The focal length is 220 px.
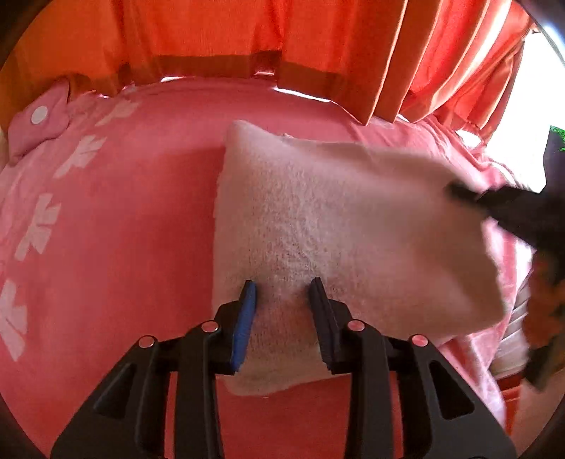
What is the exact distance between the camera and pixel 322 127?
345 millimetres

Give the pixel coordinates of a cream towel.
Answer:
(317, 226)

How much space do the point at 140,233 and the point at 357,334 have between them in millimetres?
215

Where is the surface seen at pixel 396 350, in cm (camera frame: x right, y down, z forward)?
(4.3, 4.3, 6.5)

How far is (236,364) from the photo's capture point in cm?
6.3

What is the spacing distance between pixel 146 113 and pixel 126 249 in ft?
0.927

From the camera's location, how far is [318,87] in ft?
1.315

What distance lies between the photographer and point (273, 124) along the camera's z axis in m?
0.323

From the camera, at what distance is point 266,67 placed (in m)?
0.404

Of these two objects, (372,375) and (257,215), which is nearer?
(372,375)

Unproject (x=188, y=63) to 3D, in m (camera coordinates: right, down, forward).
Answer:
(-0.204, -0.376, 0.333)

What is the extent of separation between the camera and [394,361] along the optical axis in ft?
0.202

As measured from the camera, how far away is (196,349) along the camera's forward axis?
0.060 metres

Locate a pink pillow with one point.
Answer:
(35, 123)

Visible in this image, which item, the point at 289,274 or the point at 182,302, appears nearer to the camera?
the point at 289,274

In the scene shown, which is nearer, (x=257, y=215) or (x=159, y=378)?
(x=159, y=378)

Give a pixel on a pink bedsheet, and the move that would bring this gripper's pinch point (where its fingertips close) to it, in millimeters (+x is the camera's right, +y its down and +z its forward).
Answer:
(117,226), offset (-181, -44, 60)

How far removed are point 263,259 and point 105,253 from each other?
0.182m

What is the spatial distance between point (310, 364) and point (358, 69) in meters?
0.491

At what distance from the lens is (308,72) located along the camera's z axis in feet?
1.221
